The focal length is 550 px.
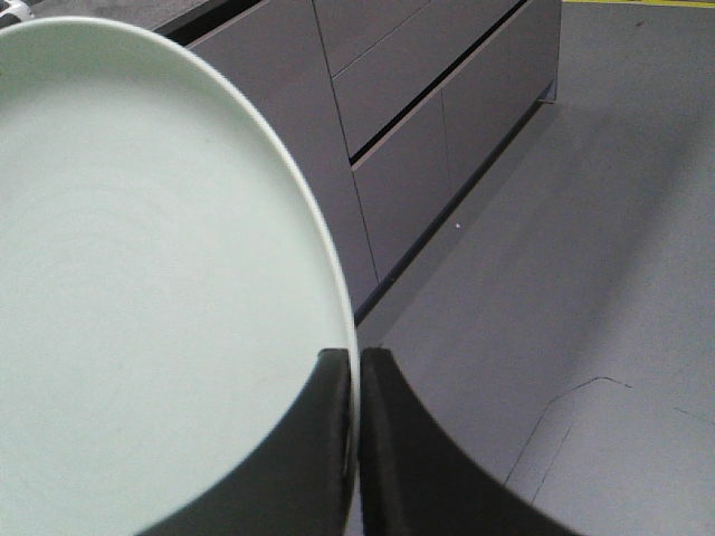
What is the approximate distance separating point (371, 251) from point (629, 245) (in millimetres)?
731

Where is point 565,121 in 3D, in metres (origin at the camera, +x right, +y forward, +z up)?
(0.765, 2.016, 0.473)

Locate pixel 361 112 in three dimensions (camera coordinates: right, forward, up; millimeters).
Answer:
(12, 1164, 293)

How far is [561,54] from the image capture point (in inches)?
93.97

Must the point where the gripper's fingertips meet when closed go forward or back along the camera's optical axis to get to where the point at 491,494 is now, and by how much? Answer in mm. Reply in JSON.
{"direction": "back", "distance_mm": 54}

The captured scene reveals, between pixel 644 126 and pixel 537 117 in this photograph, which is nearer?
pixel 644 126

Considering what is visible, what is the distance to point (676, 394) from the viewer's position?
1.196m

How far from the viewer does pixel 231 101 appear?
0.143 metres

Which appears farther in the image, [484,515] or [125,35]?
[125,35]

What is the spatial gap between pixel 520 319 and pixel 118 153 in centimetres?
136.2

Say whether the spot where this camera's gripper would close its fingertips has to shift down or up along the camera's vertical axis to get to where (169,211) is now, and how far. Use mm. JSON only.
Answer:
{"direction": "up", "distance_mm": 41}

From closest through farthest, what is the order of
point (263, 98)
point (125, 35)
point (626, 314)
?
point (125, 35), point (263, 98), point (626, 314)

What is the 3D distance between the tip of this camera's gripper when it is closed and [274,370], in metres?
0.040

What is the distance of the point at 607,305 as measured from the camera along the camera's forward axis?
139.6 centimetres

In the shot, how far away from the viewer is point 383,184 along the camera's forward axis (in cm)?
132.5

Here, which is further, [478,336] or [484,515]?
[478,336]

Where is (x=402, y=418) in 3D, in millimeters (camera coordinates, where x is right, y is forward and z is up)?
(7, 87, -26)

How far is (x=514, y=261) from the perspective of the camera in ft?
5.139

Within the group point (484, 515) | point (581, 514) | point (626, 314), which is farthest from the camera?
point (626, 314)

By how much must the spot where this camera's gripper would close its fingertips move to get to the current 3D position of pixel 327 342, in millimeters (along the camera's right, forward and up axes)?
(-8, 27, 5)

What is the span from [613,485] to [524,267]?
61.5 centimetres

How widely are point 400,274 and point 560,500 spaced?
0.730 m

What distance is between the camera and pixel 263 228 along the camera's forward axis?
0.155m

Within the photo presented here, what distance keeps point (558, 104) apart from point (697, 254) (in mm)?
871

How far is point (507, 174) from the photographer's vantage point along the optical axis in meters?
1.858

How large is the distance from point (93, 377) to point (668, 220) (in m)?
1.698

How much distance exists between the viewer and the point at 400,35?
3.915 feet
